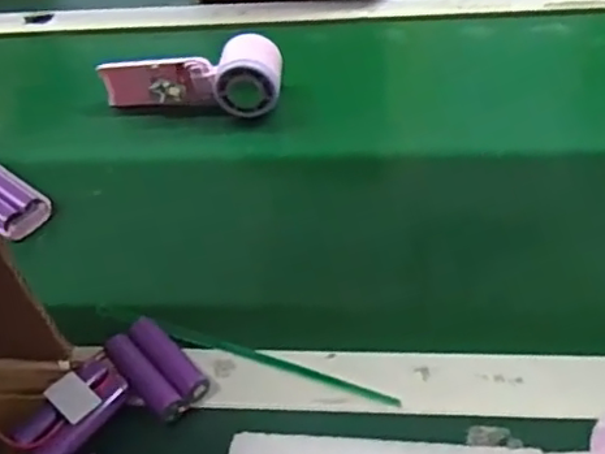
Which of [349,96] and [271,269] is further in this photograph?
[349,96]

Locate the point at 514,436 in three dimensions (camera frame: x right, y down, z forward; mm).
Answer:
(118, 116, 420)

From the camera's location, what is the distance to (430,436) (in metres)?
0.43

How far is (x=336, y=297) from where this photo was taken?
59.7 centimetres

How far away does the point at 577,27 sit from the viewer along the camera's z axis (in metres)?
0.70

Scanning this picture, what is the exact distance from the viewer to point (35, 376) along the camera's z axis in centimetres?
47.3

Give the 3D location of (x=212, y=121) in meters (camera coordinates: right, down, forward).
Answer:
(-0.080, -0.094, 0.667)

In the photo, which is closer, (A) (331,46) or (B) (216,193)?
(B) (216,193)

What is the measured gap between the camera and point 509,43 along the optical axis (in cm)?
70.5

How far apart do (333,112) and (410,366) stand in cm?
27.8

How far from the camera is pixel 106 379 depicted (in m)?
0.46

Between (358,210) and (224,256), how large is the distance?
0.395 ft

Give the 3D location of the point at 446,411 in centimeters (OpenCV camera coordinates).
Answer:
(8.4, 10.7, 44.1)

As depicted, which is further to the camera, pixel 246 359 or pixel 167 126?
pixel 167 126

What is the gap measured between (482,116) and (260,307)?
264mm

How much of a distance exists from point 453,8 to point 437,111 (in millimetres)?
156

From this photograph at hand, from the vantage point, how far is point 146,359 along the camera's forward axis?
469 millimetres

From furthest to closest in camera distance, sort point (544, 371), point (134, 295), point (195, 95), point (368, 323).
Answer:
point (195, 95), point (368, 323), point (134, 295), point (544, 371)

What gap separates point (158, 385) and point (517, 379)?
21.4 cm

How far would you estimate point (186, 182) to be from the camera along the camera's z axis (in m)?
0.61

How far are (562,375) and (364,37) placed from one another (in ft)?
1.33

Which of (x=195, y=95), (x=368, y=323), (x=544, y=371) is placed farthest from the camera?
(x=195, y=95)

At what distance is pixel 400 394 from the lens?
1.474 ft
